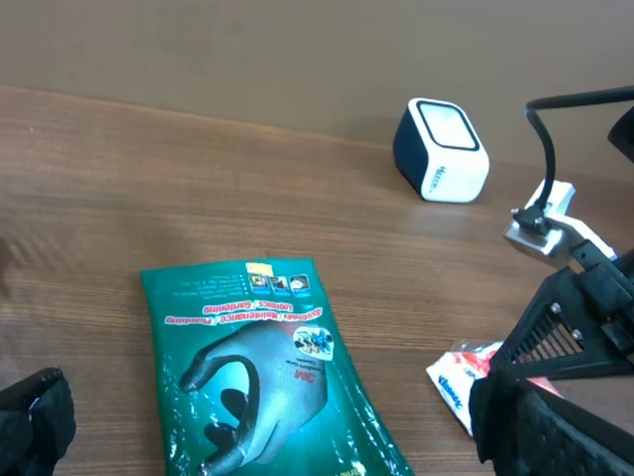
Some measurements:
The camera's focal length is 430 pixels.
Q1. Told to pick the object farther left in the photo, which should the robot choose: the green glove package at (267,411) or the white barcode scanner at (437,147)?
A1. the green glove package

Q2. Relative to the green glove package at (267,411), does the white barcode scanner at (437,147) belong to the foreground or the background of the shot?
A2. the background

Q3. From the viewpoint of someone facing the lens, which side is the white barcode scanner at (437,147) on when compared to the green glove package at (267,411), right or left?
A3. left

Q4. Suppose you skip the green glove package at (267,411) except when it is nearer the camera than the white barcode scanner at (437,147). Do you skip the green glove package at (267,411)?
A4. no

